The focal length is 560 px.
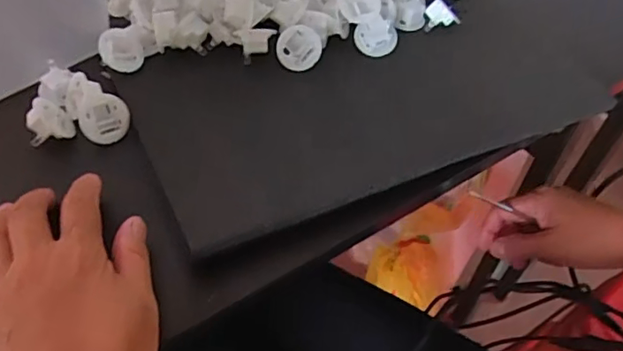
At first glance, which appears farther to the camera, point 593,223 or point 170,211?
point 593,223

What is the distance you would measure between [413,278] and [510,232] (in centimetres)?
45.7

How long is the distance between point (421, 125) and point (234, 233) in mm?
160

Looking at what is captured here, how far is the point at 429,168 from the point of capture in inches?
14.80

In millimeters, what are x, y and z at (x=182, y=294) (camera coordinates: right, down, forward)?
(-72, 67, 309)

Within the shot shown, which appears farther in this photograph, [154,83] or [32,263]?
[154,83]

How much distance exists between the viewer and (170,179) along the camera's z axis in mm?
363

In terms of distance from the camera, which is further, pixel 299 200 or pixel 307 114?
pixel 307 114

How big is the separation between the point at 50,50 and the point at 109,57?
1.95 inches

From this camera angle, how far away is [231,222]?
1.097 feet

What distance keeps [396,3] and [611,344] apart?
0.425 meters

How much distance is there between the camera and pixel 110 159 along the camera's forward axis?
378mm

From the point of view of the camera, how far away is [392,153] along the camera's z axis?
382 mm

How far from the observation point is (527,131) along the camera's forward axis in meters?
0.406

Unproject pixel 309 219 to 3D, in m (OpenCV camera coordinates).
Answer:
(-0.001, 0.027, 0.343)

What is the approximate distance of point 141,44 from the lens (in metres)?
0.430

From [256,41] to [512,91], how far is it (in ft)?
0.652

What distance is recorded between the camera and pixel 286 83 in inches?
16.64

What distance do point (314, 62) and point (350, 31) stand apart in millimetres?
44

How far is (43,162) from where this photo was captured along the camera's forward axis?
378 millimetres

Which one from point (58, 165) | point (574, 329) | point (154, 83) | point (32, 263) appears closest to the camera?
point (32, 263)

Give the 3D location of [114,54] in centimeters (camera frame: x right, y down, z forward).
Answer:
(-14.5, -8.8, 41.5)

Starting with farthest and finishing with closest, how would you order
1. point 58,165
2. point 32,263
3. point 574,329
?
1. point 574,329
2. point 58,165
3. point 32,263
